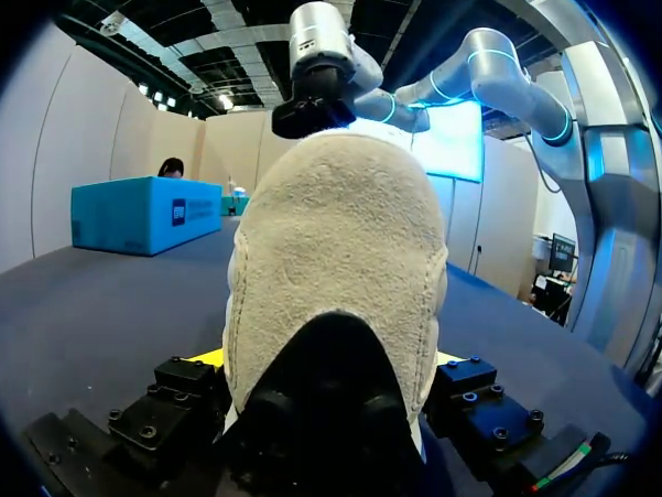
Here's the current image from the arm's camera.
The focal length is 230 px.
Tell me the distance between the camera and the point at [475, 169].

Close to 4.4 feet.

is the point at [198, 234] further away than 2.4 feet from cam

no

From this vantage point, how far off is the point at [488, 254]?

The camera is 6.9 feet from the point at [488, 254].

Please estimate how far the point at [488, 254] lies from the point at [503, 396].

The distance is about 8.6 feet.

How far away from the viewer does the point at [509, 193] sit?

Roughly 6.4 feet from the viewpoint.

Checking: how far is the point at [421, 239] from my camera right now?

Around 0.2 feet.

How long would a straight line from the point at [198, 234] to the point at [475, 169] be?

My estimate is 5.4 feet.

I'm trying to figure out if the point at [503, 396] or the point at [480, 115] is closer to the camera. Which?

Pretty sure it's the point at [503, 396].

